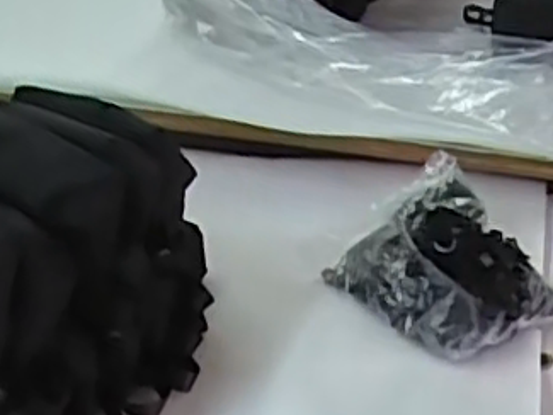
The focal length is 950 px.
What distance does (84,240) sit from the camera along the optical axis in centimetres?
58.0

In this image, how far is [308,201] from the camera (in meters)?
0.850

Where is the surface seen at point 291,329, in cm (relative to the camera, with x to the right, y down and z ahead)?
(1.1, 8.8, 68.8)

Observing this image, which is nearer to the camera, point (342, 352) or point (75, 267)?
point (75, 267)

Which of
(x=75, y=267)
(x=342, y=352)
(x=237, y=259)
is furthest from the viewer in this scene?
(x=237, y=259)

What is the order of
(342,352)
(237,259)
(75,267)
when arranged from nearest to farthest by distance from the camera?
(75,267), (342,352), (237,259)

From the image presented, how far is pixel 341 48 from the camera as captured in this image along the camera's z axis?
0.921 m

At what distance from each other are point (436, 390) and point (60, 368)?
24.2cm

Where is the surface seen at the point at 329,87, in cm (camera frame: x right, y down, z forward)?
(5.1, -11.7, 92.0)

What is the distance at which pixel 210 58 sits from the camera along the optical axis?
1.033m

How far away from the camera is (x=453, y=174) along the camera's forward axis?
76.3cm

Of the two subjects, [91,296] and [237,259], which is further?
[237,259]

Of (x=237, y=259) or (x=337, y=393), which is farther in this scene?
(x=237, y=259)

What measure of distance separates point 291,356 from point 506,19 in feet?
1.506

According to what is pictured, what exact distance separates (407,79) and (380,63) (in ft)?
0.121

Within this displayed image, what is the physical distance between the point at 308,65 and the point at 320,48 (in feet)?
0.068

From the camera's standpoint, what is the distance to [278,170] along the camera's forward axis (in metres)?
0.909

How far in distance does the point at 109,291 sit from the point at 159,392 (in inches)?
3.50

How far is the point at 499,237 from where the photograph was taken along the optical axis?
0.693m

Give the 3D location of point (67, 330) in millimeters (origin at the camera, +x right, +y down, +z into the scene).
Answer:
(-130, 77, 602)

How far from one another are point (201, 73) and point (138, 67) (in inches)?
9.36

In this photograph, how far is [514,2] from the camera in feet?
3.055

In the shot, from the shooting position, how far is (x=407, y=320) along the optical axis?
677mm
